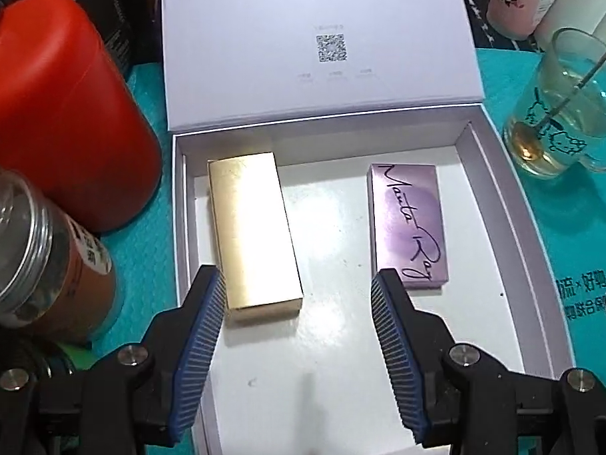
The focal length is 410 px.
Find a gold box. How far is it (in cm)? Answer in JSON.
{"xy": [253, 237], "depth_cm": 23.7}
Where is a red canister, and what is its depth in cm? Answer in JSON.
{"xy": [50, 112], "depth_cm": 17.6}
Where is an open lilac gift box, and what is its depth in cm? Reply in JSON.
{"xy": [509, 212], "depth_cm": 25.3}
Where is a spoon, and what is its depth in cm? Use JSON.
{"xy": [527, 141], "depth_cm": 29.2}
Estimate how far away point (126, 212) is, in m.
0.270
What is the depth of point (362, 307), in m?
0.255
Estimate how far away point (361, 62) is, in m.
0.263
